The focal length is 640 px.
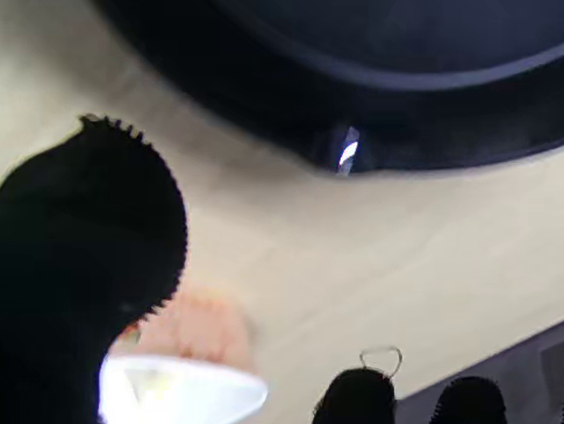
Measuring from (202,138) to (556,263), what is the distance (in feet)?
0.801

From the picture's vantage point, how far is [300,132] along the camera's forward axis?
223 millimetres

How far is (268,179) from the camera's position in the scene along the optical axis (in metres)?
0.291

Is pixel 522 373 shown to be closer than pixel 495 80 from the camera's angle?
No

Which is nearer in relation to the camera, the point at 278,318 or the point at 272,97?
the point at 272,97

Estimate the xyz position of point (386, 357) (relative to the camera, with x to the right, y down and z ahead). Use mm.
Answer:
(80, 109, 468)

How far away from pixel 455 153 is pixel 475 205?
0.287 feet

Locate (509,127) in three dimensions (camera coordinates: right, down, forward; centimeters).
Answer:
(9.0, -3.3, 24.6)

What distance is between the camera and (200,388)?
0.372 metres

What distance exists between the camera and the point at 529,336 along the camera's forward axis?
46.0 cm

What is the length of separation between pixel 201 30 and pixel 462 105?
104mm

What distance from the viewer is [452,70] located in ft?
0.794

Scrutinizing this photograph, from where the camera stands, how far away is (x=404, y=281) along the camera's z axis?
0.378 metres

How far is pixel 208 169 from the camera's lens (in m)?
0.281

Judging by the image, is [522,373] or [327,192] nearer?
[327,192]

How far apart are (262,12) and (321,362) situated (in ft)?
0.989

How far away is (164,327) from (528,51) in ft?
0.710

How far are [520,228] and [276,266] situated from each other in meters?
0.139

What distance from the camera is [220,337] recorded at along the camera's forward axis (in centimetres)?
36.0

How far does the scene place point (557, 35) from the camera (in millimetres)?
234

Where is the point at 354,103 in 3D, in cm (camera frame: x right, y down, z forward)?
(2.7, -3.9, 23.6)

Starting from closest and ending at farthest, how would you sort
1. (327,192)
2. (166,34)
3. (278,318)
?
(166,34)
(327,192)
(278,318)

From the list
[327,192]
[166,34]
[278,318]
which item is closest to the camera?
[166,34]
